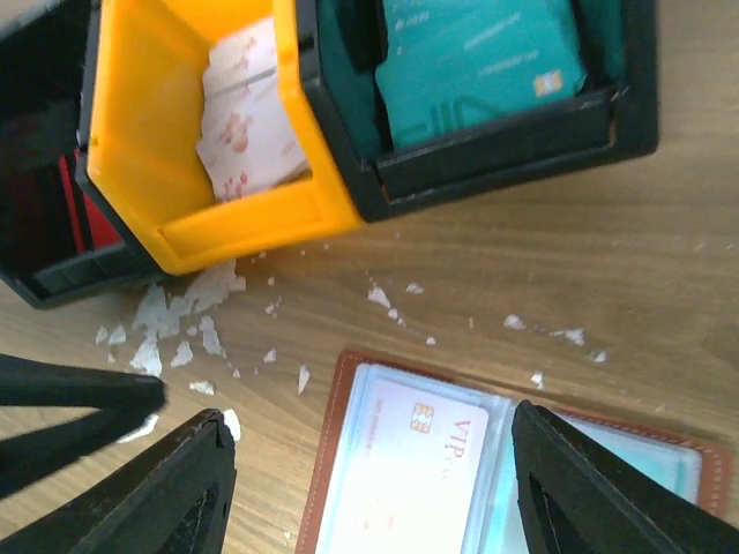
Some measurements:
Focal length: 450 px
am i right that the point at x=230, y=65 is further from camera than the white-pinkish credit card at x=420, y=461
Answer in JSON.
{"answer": true}

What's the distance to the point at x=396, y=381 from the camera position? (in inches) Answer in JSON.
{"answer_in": 8.1}

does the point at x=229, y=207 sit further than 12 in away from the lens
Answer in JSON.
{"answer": false}

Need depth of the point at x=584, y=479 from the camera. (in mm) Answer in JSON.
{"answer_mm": 69}

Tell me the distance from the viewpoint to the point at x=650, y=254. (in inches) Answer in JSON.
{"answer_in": 7.2}

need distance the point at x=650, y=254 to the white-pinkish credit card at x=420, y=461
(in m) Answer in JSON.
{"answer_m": 0.128}

